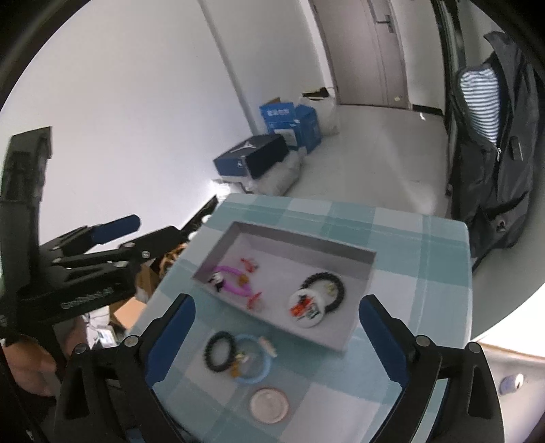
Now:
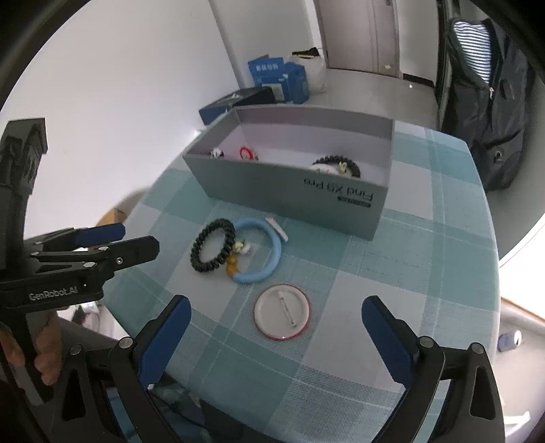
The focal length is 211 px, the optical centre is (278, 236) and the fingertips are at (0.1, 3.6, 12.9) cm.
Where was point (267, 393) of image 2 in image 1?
out of view
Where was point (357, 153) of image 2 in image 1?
[344, 270]
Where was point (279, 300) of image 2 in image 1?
[267, 400]
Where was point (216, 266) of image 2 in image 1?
[223, 370]
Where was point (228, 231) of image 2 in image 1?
[231, 341]
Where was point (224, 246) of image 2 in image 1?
[229, 354]
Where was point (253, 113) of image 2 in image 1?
[251, 227]
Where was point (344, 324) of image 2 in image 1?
[312, 418]
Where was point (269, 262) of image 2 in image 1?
[261, 372]
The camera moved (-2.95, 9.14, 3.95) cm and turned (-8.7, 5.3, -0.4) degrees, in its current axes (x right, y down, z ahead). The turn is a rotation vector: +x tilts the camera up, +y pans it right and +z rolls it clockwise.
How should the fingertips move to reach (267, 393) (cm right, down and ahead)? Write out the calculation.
Same point in image 1: out of view, so can't triangulate
Depth by eye ≈ 11.4 cm
Right of the camera ≈ -0.8 cm
Down from the camera ≈ 10.7 cm
From the fingertips = (right, down, depth) - fingertips = (-0.8, 10.7, 11.4) - (0.1, 3.6, 12.9) = (-0.9, 7.1, -1.5) cm
If I closed now, would that point be between the fingertips? no
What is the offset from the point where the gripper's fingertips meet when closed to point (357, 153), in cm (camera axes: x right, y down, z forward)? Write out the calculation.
Same point in image 1: (344, 270)
Lens distortion: too large to triangulate
Depth by eye ≈ 19.8 cm
Right of the camera ≈ 8.3 cm
Down from the camera ≈ -8.8 cm
From the fingertips = (right, down, depth) - fingertips = (8.3, -8.8, 19.8) - (0.1, 3.6, 12.9) = (8.2, -12.4, 6.9) cm
If I closed now, would that point be between the fingertips? no
